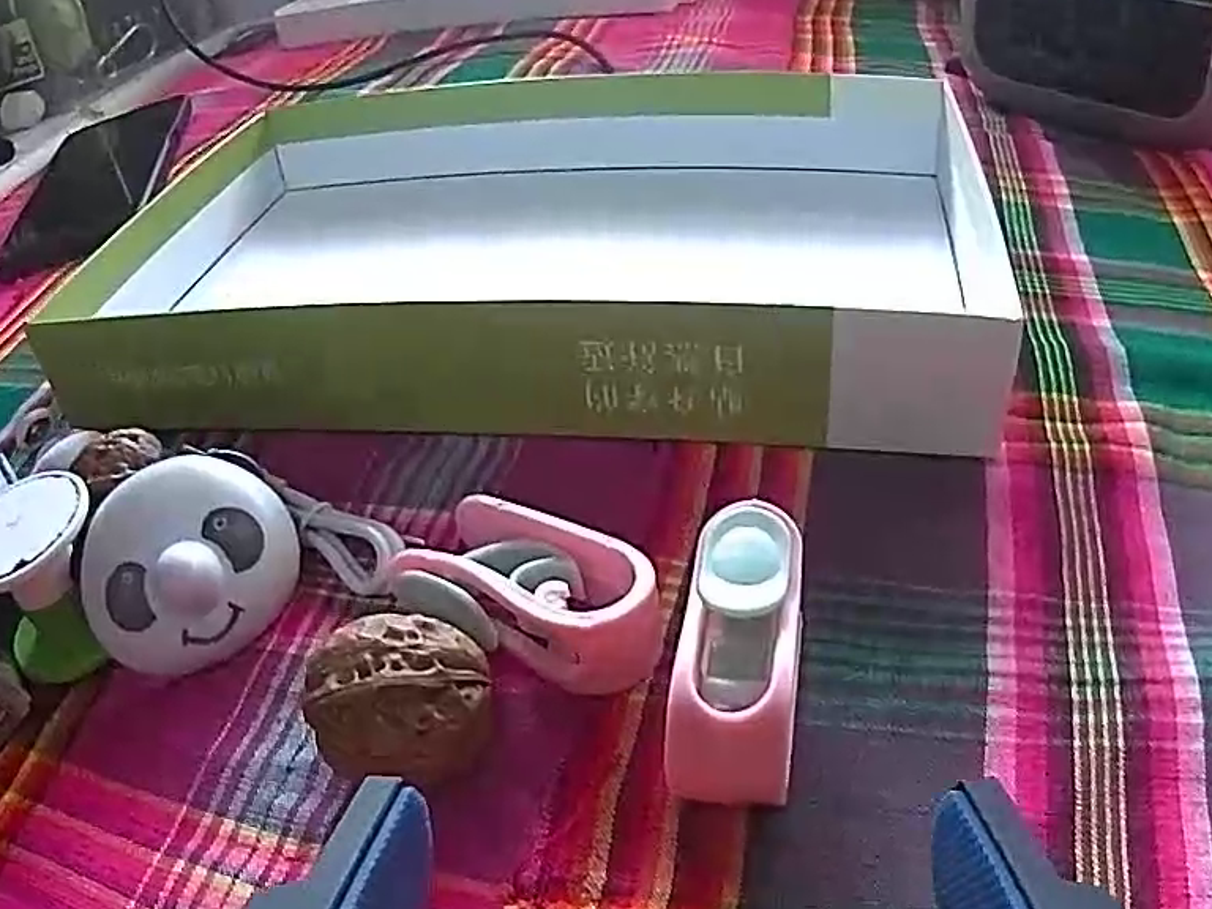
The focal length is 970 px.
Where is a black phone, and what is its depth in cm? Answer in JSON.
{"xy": [104, 172], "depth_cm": 36.6}
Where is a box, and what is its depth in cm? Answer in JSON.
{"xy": [630, 258], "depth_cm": 26.8}
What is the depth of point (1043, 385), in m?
0.218
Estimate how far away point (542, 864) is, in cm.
14.3
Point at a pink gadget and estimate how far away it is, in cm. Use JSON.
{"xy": [736, 677], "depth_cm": 14.2}
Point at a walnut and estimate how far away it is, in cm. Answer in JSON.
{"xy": [393, 692], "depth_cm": 14.1}
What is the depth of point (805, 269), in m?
0.257
